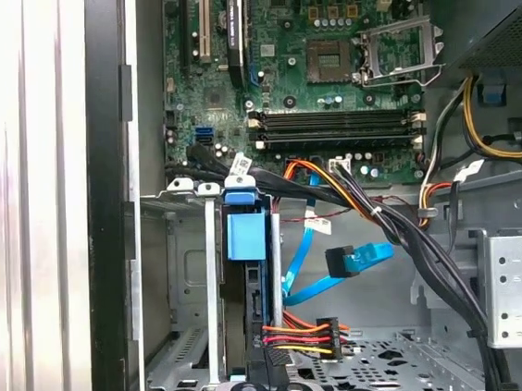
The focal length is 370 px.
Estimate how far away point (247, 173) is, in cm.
28.1
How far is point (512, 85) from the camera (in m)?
0.35
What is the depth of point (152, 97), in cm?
32.0
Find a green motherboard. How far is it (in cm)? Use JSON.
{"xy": [304, 55], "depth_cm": 34.8}
